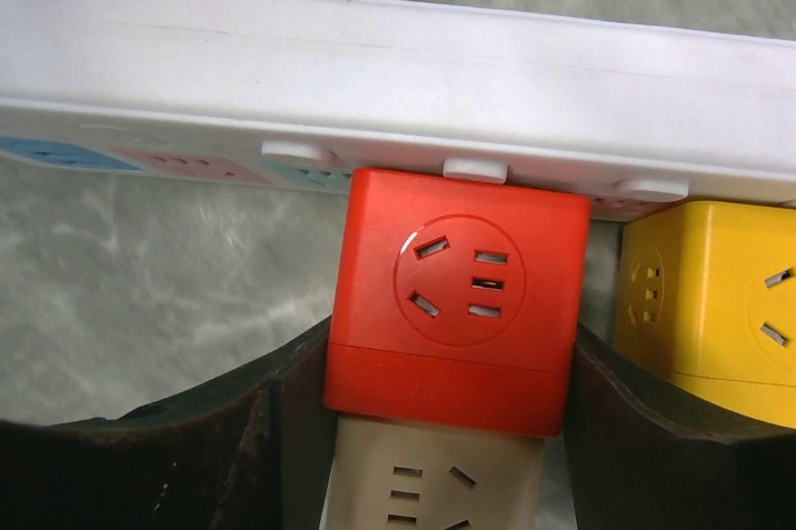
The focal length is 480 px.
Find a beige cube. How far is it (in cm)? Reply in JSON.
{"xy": [436, 478], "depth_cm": 12.2}
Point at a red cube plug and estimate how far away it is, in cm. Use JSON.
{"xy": [464, 299], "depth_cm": 11.2}
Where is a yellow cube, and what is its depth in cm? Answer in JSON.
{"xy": [786, 299], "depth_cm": 11.5}
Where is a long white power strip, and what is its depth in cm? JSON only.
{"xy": [459, 88], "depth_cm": 9.4}
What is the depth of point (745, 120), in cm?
9.6
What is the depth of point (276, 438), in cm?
9.0
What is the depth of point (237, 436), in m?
0.08
